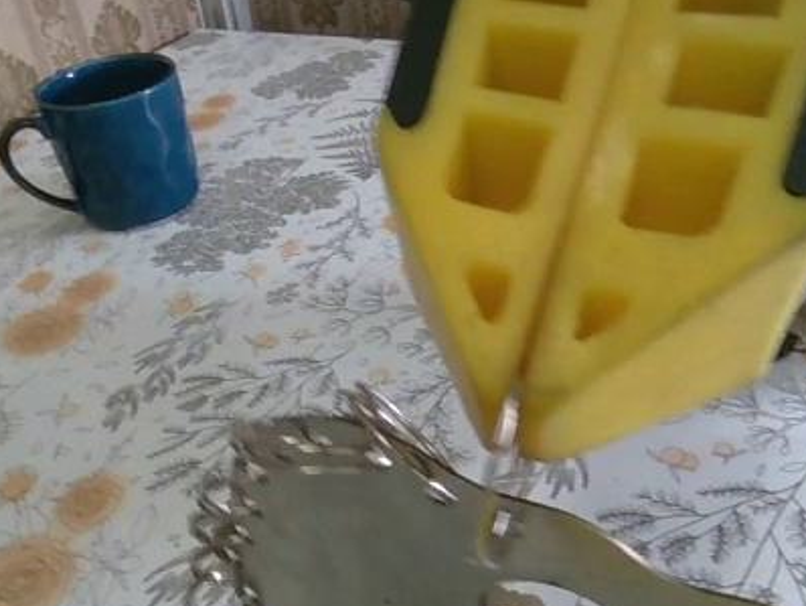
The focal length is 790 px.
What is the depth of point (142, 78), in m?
0.516
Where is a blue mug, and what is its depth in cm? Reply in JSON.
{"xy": [112, 114], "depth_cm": 45.3}
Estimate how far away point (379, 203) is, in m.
0.499
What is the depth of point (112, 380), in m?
0.391
